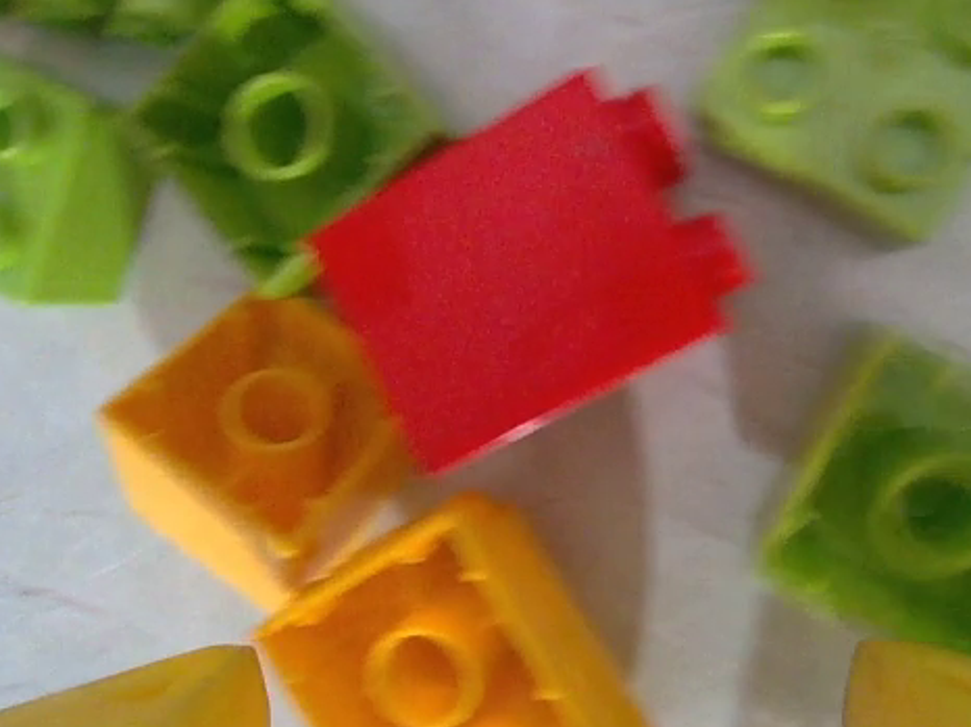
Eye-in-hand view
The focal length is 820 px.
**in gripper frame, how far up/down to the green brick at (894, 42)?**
66mm up

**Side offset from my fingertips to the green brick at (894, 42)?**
37mm to the right

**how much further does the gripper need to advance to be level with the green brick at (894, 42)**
roughly 28mm

